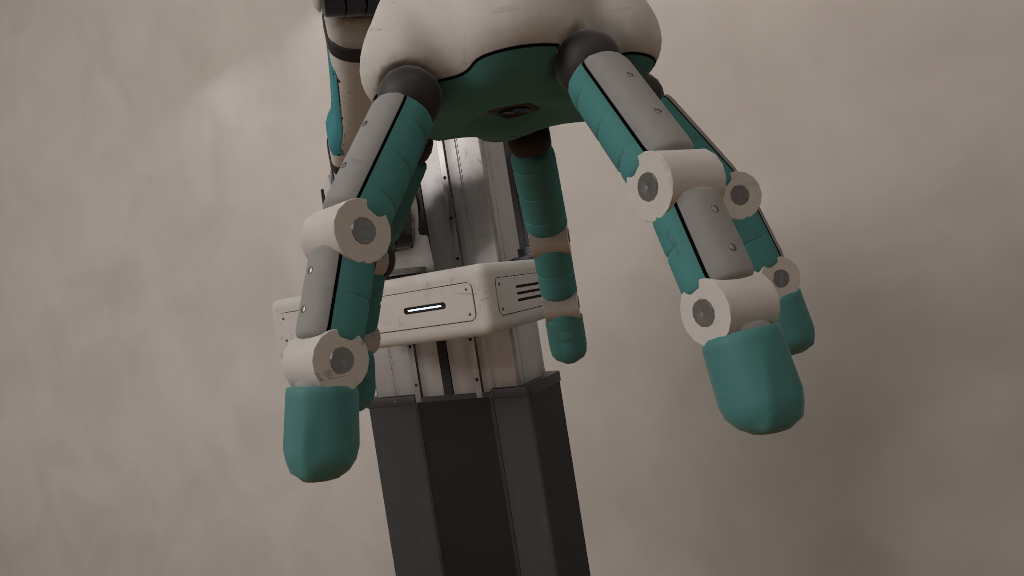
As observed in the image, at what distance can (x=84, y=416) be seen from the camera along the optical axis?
8.974 feet

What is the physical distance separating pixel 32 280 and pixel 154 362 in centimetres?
83.1

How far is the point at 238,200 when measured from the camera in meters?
2.262

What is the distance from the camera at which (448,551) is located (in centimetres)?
100.3

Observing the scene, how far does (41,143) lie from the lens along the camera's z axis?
2.733 m

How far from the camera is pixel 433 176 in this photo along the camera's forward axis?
0.974m

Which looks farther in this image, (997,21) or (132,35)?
(132,35)

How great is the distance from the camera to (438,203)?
97.4cm

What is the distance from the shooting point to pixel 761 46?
150.6 cm

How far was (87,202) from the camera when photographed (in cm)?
262.7

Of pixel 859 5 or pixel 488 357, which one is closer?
pixel 488 357

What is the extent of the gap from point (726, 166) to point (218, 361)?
95.74 inches

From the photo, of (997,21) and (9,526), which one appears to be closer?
(997,21)

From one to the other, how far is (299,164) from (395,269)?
4.752 ft

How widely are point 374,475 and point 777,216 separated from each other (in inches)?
56.00

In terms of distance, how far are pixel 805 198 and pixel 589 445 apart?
0.824 m

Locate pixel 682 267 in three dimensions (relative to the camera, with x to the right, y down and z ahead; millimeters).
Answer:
(40, -5, 154)

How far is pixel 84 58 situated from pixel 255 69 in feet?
3.038

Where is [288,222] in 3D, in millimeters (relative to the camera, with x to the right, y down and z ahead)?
(-742, -218, 2170)

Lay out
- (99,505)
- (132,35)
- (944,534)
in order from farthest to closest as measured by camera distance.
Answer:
(99,505) > (132,35) > (944,534)

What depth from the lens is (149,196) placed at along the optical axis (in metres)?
2.462

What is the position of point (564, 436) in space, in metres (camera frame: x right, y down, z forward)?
(0.081, 0.230, 1.013)

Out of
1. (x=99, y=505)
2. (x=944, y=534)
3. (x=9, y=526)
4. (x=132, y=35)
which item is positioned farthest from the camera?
(x=9, y=526)
